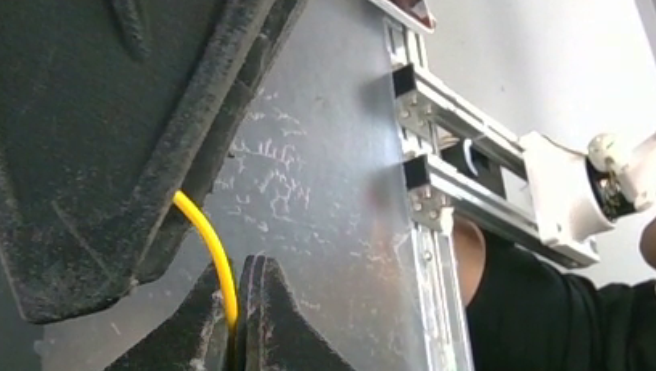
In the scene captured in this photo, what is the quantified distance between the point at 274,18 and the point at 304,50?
53.7 cm

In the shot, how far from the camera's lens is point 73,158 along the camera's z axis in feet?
0.273

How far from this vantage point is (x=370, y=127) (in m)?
0.692

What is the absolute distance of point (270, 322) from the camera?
0.335ft

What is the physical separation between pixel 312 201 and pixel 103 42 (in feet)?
1.633

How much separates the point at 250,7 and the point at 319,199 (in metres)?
0.505

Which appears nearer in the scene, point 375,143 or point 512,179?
point 375,143

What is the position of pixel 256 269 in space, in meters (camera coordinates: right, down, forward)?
(-0.014, 0.016, 0.133)

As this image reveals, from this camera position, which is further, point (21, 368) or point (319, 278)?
point (319, 278)

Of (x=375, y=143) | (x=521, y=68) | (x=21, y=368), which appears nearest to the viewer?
(x=21, y=368)

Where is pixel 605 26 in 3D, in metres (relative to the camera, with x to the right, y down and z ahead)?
(0.883, -0.511, 2.286)

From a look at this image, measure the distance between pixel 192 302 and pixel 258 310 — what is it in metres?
0.013

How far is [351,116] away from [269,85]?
11.6 centimetres

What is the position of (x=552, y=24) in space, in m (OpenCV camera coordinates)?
(0.755, -0.546, 2.409)

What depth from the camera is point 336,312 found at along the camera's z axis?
55.8 cm

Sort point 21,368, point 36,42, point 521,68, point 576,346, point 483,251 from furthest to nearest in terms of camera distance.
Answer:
point 521,68 > point 576,346 > point 483,251 > point 21,368 > point 36,42

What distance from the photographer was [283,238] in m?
0.533

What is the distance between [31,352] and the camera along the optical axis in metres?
0.341

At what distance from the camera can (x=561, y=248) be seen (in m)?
0.918

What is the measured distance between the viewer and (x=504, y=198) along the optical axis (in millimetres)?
902

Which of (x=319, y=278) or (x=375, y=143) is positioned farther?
(x=375, y=143)

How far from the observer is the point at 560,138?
230.7 cm
